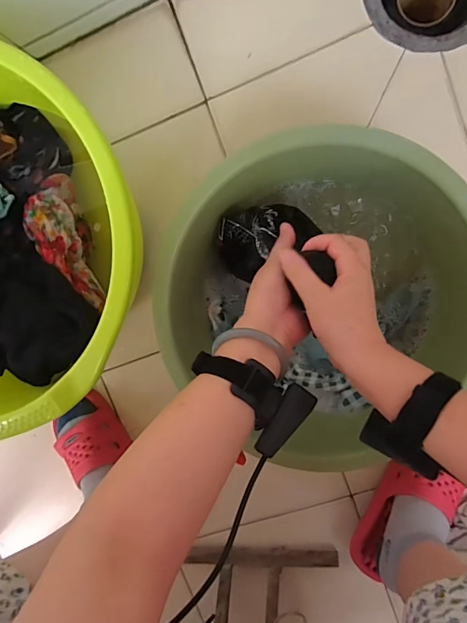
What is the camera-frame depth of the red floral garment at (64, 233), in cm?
52.2
